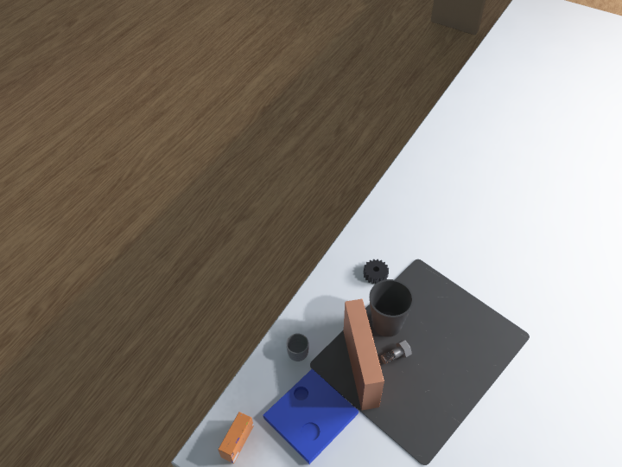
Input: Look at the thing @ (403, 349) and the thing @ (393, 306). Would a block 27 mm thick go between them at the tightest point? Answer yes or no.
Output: no
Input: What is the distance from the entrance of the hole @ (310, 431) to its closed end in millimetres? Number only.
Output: 3
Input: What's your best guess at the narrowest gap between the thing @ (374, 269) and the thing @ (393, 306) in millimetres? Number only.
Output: 55
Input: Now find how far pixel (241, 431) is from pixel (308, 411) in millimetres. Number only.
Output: 109
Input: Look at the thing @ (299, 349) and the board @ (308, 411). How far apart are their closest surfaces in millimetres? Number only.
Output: 25
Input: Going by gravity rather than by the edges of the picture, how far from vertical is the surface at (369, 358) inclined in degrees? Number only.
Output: 90
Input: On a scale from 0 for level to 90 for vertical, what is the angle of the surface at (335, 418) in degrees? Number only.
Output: 0
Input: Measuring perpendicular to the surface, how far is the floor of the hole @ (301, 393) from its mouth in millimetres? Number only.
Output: 11
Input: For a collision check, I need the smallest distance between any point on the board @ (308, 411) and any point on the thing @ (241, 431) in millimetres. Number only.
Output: 19
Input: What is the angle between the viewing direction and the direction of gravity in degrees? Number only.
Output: 38
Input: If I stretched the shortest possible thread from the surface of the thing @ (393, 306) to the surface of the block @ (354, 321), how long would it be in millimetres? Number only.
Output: 12
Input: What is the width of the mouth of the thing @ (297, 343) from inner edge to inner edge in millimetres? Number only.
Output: 34
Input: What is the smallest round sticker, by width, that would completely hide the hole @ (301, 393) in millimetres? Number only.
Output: 23
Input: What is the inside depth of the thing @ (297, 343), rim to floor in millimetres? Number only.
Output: 26
